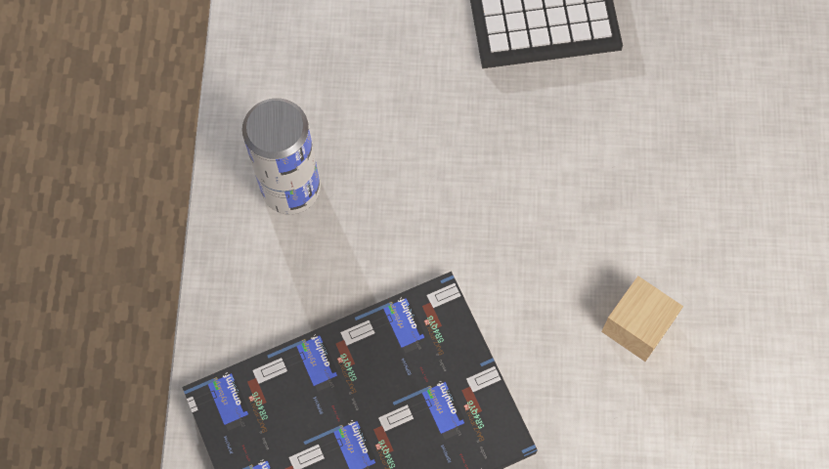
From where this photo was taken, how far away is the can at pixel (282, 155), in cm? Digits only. 103.3
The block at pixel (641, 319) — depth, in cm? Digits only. 107.6
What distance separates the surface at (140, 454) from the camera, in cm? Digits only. 196.4
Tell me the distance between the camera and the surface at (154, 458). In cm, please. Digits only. 196.2
